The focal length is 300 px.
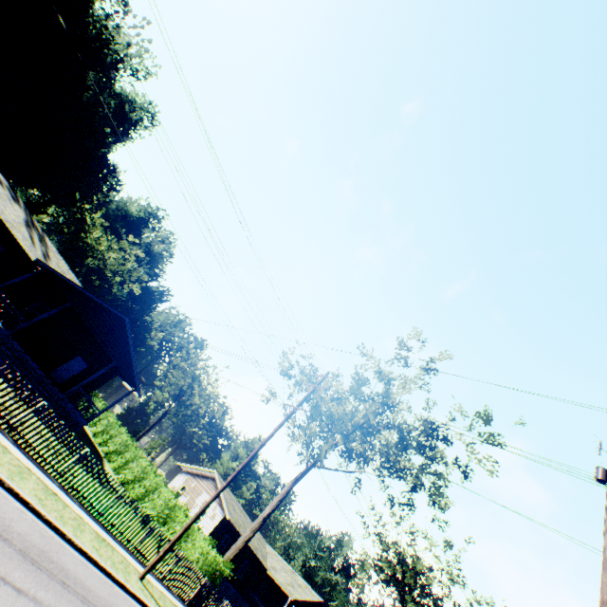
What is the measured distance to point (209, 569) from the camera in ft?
52.6

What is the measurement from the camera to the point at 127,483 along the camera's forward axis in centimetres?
2334

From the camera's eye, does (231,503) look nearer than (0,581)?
No

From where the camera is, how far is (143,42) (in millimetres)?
44031

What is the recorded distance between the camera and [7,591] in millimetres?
5102

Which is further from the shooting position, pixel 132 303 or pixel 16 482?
pixel 132 303

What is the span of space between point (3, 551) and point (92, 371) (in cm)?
2246

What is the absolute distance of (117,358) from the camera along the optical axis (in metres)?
21.7

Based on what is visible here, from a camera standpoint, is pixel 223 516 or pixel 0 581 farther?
pixel 223 516

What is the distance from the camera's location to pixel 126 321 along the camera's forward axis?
21.5 meters

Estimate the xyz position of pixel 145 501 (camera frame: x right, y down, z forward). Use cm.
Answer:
(-1112, 1393, 2138)

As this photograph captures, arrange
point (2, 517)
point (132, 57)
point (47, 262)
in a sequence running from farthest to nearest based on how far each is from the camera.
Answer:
point (132, 57) → point (47, 262) → point (2, 517)

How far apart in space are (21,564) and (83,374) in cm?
2225

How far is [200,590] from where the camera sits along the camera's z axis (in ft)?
50.9

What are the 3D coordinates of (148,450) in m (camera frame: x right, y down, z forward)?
(-34.33, 32.65, 67.19)

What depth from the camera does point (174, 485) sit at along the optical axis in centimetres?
3678

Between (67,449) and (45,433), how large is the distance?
1.01 meters

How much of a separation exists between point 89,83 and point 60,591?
4807cm

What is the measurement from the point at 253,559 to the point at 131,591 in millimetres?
31178

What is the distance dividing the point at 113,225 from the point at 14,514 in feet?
253

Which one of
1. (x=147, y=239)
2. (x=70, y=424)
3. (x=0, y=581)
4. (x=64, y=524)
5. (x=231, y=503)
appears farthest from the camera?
(x=147, y=239)

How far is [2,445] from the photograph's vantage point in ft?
29.1

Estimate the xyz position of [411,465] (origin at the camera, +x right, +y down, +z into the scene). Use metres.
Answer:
(8.40, 12.62, 23.69)
